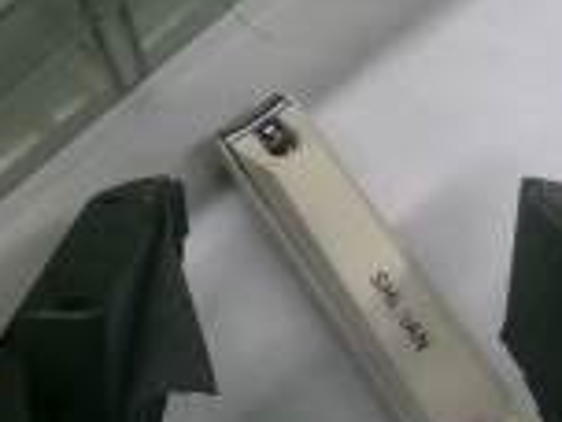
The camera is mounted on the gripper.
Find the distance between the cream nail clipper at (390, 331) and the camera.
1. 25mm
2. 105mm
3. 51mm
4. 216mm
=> 2. 105mm
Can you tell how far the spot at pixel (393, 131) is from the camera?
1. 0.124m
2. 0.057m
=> 1. 0.124m
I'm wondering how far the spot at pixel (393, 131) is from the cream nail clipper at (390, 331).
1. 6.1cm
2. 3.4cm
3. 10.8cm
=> 2. 3.4cm
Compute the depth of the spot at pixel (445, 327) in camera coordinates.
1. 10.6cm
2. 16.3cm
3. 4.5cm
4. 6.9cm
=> 1. 10.6cm
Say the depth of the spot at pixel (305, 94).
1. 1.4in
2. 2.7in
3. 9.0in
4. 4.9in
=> 4. 4.9in
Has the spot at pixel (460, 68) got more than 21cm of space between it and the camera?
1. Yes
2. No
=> 2. No
